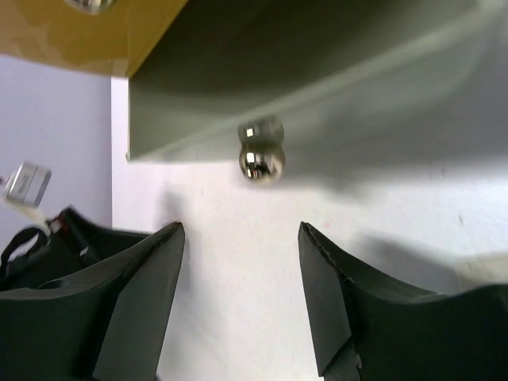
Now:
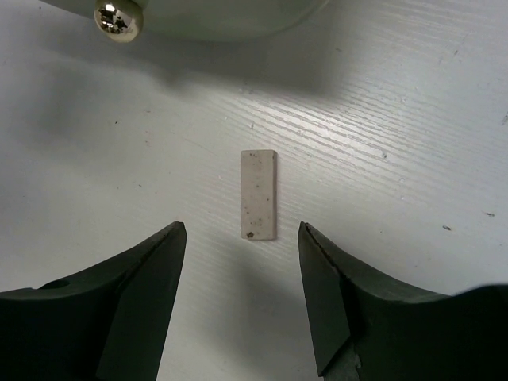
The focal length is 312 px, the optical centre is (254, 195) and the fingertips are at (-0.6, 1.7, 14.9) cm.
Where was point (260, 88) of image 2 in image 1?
[454, 163]
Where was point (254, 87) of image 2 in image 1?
[444, 165]
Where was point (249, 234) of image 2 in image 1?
out of view
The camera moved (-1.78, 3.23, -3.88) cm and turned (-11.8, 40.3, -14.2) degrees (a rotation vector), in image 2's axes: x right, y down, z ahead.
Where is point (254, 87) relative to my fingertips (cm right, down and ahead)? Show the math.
In image 1: (444, 165)
Lens distortion: small
Corrected for the turn = (444, 165) rotated by (11.8, -40.3, 14.2) degrees = (217, 122)
Shift in x = 217 - 254 = -37 px
Pixels from centre = 217 - 254 = -37 px
Depth = (focal length × move right - pixels from centre × move ahead) / shift = (312 × (-1.78) - (-37) × (-3.88)) / (-37) = (-555.36 - 143.56) / (-37) = -698.92 / (-37) = 18.9 cm
Right of the camera = (x - centre x) × depth / focal length = (254 - 254) × 18.9 / 312 = 0.0 cm
Down from the camera = (y - centre y) × depth / focal length = (87 - 195) × 18.9 / 312 = -6.5 cm
From the fingertips = (right, down, depth) - fingertips = (0.0, -6.5, 18.9) - (-0.6, 1.7, 14.9) = (0.6, -8.2, 4.0) cm
Is that point where the fingertips would close? no
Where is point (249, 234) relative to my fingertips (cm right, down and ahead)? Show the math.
In image 1: out of view, so can't triangulate
Estimated depth ≈ 19.3 cm
Right of the camera = (x - centre x) × depth / focal length = (249 - 254) × 19.3 / 312 = -0.3 cm
Down from the camera = (y - centre y) × depth / focal length = (234 - 195) × 19.3 / 312 = 2.4 cm
From the fingertips = (right, down, depth) - fingertips = (-0.3, 2.4, 19.3) - (-0.6, 1.7, 14.9) = (0.3, 0.7, 4.4) cm
Is that point where the fingertips would close? no
